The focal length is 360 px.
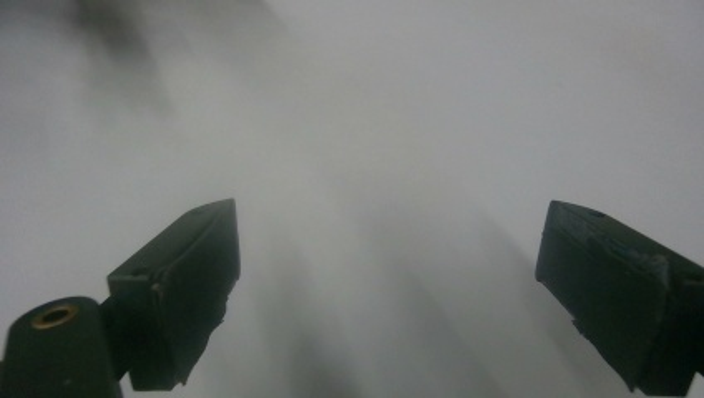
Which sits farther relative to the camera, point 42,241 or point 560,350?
point 42,241

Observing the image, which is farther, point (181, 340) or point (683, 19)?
point (683, 19)

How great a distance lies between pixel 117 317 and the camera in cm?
6.1

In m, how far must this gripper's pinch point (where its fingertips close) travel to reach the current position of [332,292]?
0.039

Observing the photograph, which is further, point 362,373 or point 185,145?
point 185,145

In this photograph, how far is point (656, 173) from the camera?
0.552 ft

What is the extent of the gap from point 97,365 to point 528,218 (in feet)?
0.501

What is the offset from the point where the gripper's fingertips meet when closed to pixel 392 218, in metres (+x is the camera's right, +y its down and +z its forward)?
(0.009, 0.002, 0.040)

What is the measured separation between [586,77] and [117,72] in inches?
10.92

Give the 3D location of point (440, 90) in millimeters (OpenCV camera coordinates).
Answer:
(50, -61, 203)

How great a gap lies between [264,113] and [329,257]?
3.63 inches

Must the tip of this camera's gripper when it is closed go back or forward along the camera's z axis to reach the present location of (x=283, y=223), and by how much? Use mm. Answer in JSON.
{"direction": "forward", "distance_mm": 39}

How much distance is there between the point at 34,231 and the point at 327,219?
0.122 meters

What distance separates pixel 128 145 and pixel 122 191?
3.0cm

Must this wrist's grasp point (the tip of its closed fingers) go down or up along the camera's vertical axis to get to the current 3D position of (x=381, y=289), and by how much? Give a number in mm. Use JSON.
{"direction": "down", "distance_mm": 27}

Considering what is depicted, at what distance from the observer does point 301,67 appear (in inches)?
8.48

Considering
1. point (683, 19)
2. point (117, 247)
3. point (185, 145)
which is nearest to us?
point (117, 247)

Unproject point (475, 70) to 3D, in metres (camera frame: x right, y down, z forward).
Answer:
(0.074, -0.076, 0.214)

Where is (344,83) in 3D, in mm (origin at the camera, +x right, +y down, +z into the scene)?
(-4, -66, 206)

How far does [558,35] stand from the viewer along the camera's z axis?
23.8 cm

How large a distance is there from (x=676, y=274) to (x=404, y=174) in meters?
0.113

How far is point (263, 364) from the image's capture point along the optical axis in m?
0.119

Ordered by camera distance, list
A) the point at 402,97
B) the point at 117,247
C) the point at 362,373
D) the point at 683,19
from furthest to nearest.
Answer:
the point at 683,19 > the point at 402,97 > the point at 117,247 > the point at 362,373

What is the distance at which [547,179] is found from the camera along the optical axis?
0.165 m

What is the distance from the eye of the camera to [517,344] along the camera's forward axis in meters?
0.123

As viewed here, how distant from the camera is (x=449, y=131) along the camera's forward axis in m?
0.183

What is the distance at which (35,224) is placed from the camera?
0.151m
